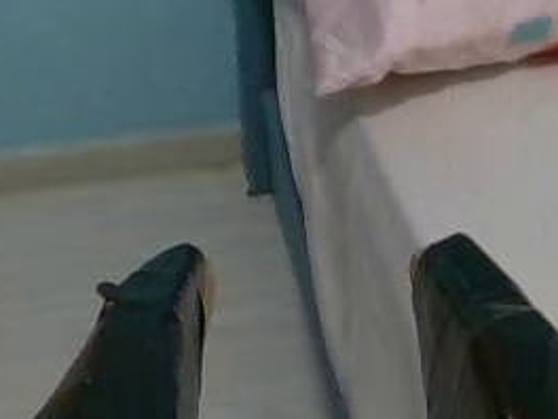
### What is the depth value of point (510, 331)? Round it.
around 8 centimetres

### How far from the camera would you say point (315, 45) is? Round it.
around 65 centimetres

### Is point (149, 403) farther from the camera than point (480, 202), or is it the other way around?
point (480, 202)

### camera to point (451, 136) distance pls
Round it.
around 62 centimetres

